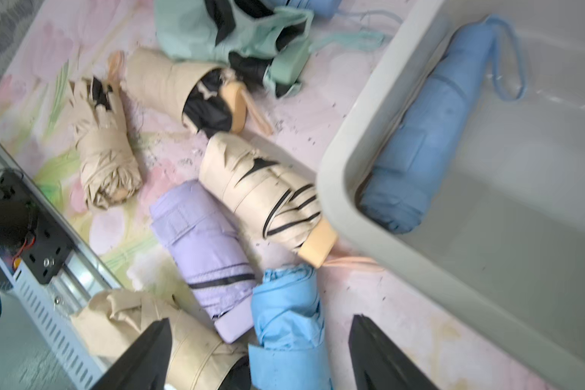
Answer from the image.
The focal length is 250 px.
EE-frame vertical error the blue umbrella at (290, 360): 4.7 in down
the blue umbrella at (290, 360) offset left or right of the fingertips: 1.0 in right
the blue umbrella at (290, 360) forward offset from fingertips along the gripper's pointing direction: 2.4 in
